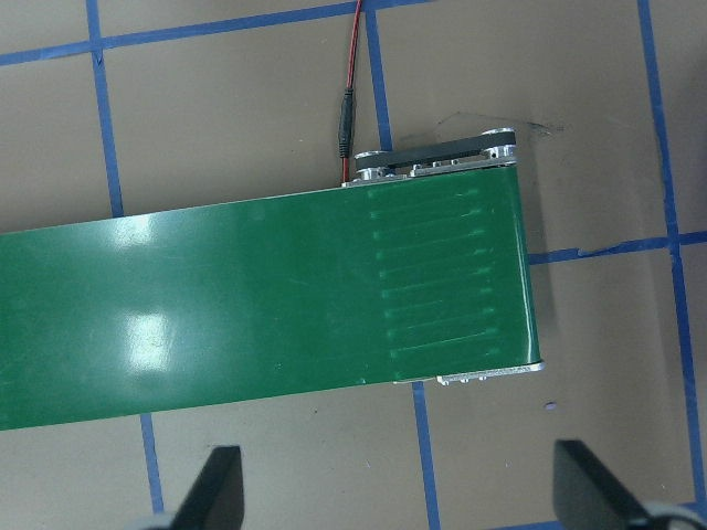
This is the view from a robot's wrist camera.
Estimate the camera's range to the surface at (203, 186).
The depth is 44.1cm.
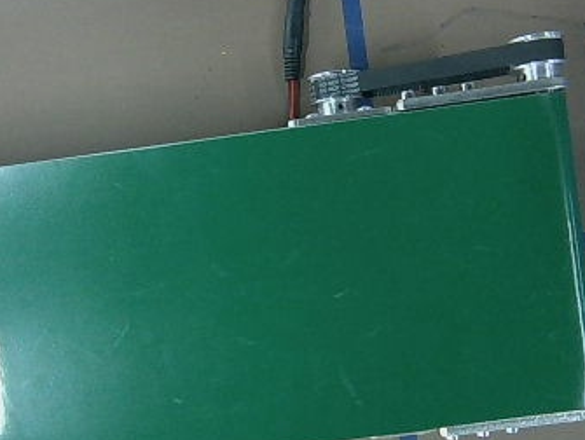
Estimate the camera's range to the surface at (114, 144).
The depth is 44.4cm.
